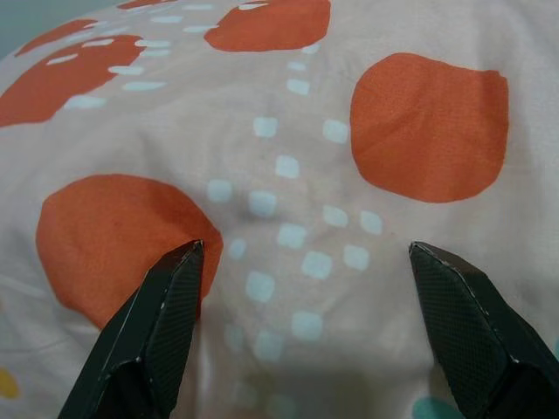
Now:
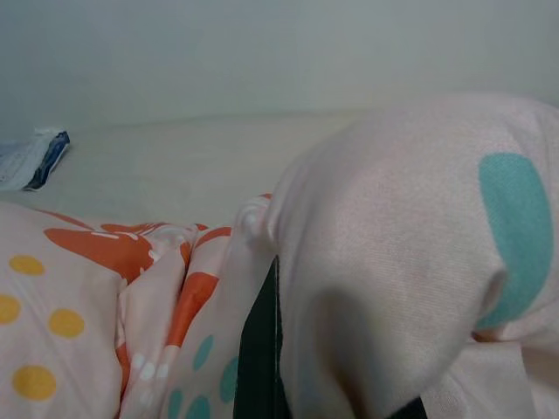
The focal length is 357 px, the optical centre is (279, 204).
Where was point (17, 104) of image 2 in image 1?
out of view
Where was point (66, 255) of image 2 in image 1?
out of view
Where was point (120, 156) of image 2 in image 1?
hidden
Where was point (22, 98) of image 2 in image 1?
out of view
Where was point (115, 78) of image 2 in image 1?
out of view
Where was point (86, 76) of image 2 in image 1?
out of view
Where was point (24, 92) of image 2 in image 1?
out of view
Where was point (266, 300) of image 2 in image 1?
on the gripper
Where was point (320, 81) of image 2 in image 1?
out of view
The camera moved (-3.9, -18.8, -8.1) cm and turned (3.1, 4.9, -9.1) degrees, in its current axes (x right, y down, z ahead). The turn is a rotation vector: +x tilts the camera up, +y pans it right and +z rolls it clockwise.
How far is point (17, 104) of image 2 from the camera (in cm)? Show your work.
Match in image 1: out of view, so can't triangulate
Depth ~ 83.8 cm
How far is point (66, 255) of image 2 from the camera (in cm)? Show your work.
Match in image 1: out of view, so can't triangulate
Depth ~ 19.6 cm
